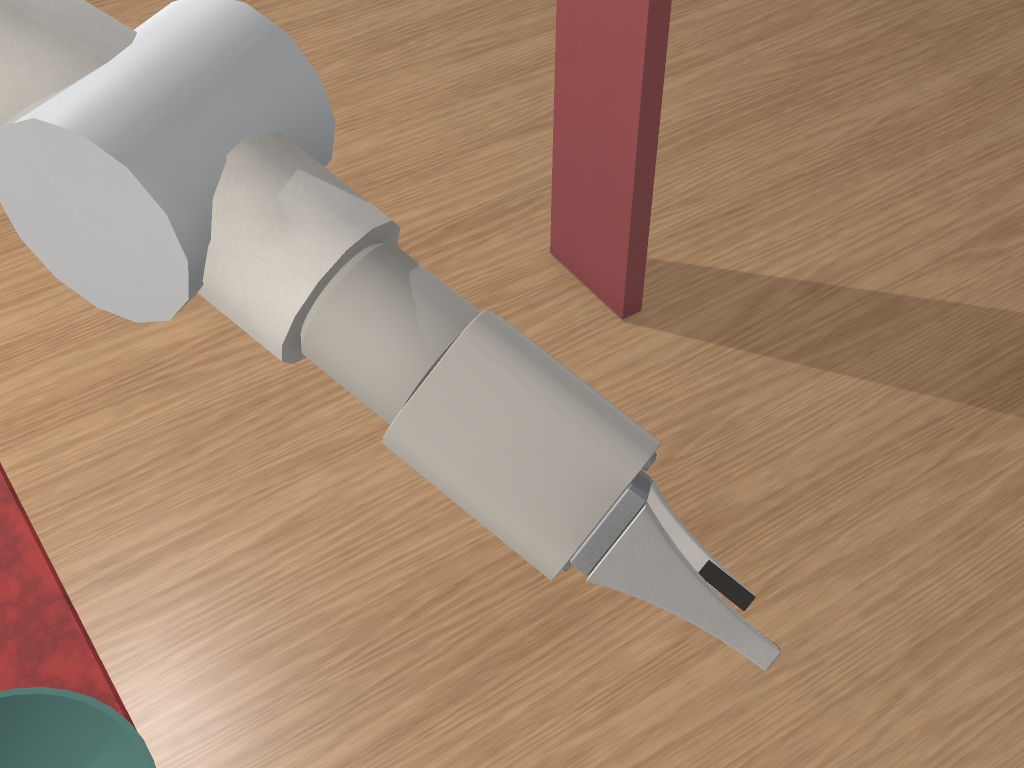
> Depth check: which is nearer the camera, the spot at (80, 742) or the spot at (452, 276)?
The spot at (80, 742)
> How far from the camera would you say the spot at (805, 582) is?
About 154 centimetres
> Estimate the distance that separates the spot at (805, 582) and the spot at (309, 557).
About 62 centimetres
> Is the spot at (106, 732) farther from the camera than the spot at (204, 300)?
No
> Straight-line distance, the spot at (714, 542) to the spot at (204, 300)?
About 86 centimetres
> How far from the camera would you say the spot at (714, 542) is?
About 159 centimetres
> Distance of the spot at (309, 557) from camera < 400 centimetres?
Yes
